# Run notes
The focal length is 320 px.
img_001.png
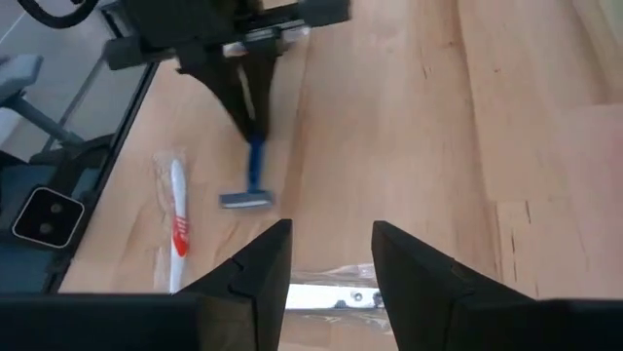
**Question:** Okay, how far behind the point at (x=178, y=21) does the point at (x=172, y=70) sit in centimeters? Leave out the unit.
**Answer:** 18.6

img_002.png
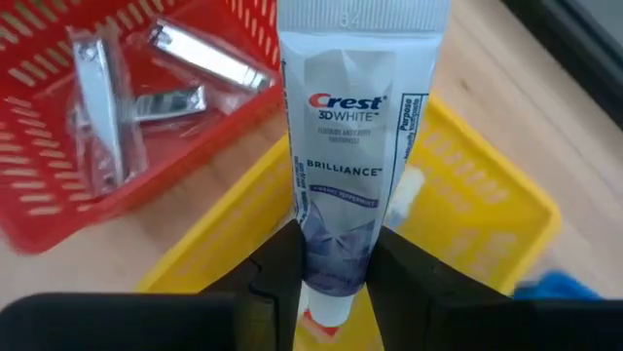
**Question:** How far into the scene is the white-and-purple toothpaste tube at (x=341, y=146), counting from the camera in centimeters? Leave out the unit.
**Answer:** 6.3

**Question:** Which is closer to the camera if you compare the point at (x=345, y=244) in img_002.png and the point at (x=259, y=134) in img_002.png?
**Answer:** point at (x=345, y=244) in img_002.png

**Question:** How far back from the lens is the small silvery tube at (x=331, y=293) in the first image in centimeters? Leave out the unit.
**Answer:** 18.6

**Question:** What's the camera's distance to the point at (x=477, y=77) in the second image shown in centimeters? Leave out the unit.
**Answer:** 20.6

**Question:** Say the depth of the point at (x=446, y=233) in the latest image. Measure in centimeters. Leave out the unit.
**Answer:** 18.2

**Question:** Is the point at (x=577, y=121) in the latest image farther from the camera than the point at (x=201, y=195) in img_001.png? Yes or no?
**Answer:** No

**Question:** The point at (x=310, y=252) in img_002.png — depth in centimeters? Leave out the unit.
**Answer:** 8.9

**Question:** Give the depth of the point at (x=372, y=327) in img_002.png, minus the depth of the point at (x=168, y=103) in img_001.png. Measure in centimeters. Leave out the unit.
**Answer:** -16.6

